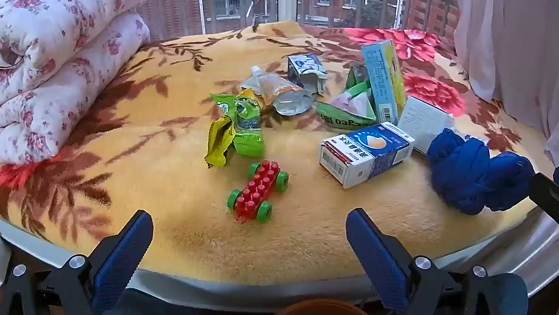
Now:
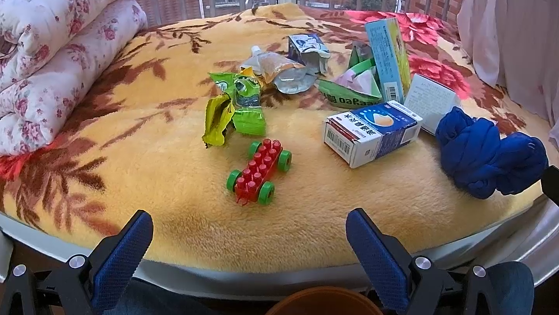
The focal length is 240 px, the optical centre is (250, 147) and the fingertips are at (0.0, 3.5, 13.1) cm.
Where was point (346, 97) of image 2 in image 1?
[342, 119]
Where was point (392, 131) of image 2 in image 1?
[384, 153]
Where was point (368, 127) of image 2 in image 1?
[361, 150]
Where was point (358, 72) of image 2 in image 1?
[354, 94]
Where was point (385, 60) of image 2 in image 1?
[380, 83]
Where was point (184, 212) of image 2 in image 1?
[187, 228]
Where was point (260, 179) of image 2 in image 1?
[259, 198]
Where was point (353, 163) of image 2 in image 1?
[347, 184]
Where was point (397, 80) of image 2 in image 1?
[392, 101]
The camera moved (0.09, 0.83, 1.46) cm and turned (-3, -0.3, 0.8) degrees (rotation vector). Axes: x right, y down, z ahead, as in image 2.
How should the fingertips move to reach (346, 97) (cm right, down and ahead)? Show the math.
In image 1: (342, 119)
Lens distortion: small
With the camera's turn undone = (342, 119) rotated by (3, 0.3, -0.8) degrees = (344, 105)
Shift in y = 105 − 97 = 8 px, too small to triangulate
Depth by eye ≈ 28.7 cm
Right of the camera ≈ 12.4 cm
Down from the camera ≈ -6.3 cm
Offset = (right, down, depth) − fingertips = (12.4, -6.3, 28.7) − (0.0, 3.5, 13.1) = (12.4, -9.8, 15.6) cm
Between the fingers? no
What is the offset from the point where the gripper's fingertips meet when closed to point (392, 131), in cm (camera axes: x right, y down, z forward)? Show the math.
In image 1: (384, 153)
Lens distortion: too large to triangulate
Depth by eye ≈ 20.1 cm
Right of the camera ≈ 13.7 cm
Down from the camera ≈ -1.5 cm
Offset = (right, down, depth) − fingertips = (13.7, -1.5, 20.1) − (0.0, 3.5, 13.1) = (13.7, -5.0, 7.0) cm
Between the fingers? no
